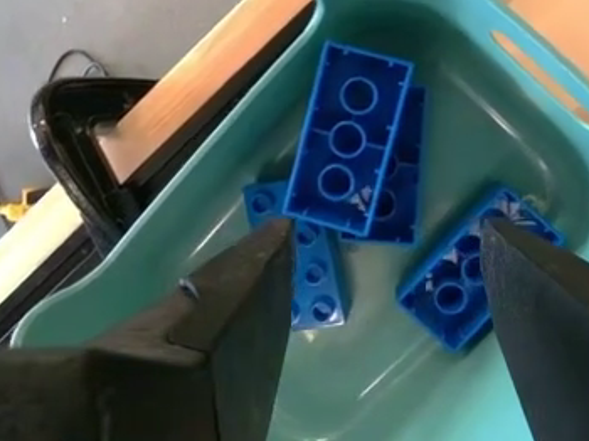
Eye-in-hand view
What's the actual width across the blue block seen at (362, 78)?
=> 32mm
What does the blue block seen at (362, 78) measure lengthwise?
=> 64mm
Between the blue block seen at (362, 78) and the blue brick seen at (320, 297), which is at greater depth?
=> the blue brick
